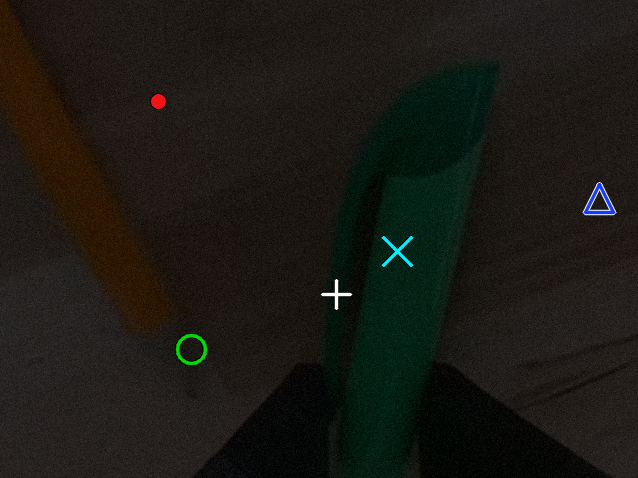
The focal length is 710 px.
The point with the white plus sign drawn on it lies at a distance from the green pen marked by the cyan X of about 0.016 m.
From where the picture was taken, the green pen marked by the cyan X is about 0.095 m away.
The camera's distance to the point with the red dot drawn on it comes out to 0.097 m.
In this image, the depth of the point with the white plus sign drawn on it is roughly 0.107 m.
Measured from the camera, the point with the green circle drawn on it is 0.112 m away.
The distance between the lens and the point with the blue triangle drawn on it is 0.105 m.
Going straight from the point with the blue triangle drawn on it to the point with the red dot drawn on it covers 0.065 m.
